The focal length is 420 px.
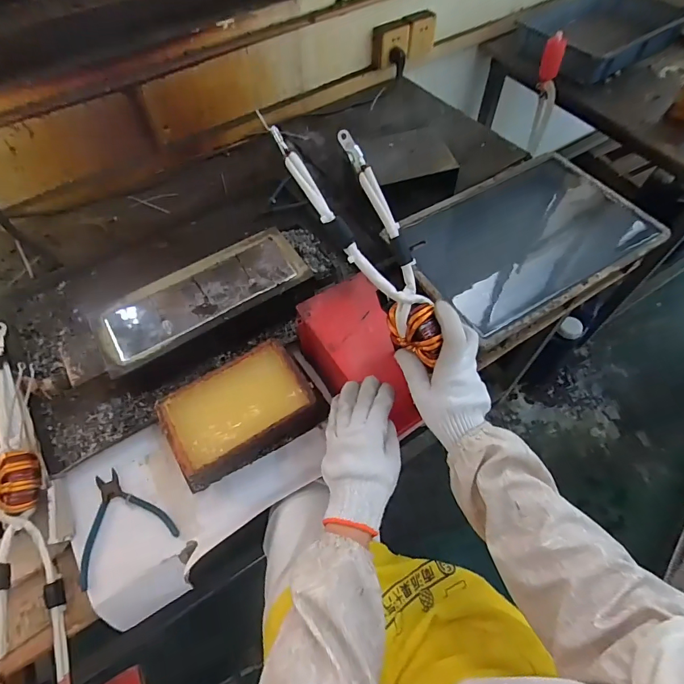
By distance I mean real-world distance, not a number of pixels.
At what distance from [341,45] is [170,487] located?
110.8 cm

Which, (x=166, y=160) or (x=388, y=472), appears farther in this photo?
(x=166, y=160)

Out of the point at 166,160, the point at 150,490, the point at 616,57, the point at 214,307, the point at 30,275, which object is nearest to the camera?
the point at 150,490

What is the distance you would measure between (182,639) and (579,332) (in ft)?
4.591

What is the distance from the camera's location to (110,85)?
0.853 meters

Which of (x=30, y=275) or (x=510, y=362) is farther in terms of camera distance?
(x=510, y=362)

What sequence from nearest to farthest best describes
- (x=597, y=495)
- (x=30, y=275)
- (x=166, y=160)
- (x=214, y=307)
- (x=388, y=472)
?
(x=388, y=472), (x=214, y=307), (x=30, y=275), (x=166, y=160), (x=597, y=495)

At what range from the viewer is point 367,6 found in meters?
1.039

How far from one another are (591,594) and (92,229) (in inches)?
40.54

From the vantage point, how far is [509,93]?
66.00 inches

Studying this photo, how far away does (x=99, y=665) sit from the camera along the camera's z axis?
997 millimetres

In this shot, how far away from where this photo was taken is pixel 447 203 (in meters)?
0.807

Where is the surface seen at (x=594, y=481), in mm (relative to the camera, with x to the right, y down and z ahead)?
(827, 457, 1361)

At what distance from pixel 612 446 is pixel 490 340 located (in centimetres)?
110.5

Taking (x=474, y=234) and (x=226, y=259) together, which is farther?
(x=474, y=234)

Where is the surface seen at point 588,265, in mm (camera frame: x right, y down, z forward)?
(551, -172, 928)

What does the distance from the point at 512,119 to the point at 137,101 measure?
4.766ft

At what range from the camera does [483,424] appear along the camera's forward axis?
45.7 centimetres

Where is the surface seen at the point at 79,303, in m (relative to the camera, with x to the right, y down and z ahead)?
(-0.496, -0.072, 0.784)

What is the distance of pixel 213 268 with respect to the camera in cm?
70.7

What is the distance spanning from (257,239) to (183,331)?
21.3cm

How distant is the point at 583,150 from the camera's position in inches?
89.32

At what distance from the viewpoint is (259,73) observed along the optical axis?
0.992 metres
